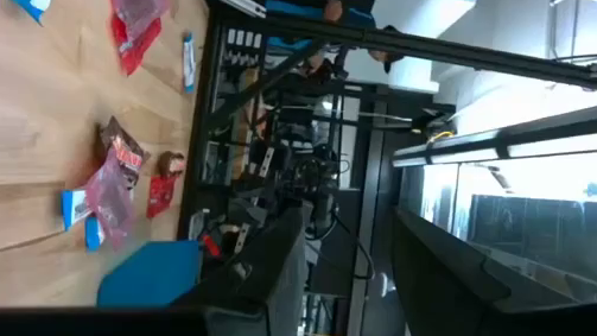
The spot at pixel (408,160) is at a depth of 11 ft.
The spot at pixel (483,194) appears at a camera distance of 9 ft.
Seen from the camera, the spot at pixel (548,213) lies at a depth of 7 ft.
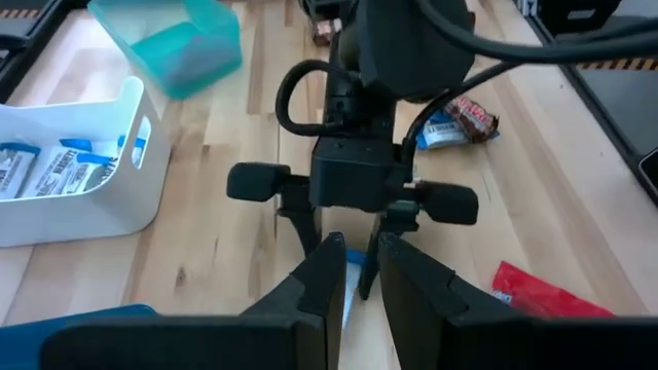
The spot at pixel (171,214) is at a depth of 1 ft.
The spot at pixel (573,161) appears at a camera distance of 1 ft.
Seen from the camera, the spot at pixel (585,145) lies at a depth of 1 ft.
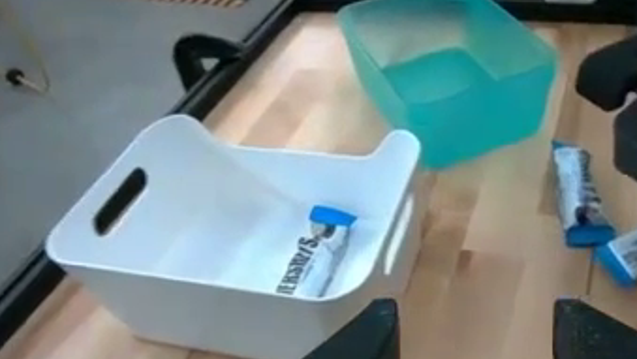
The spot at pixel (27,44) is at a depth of 10 ft.
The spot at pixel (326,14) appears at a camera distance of 2 ft.
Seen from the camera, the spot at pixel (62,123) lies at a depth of 8 ft.
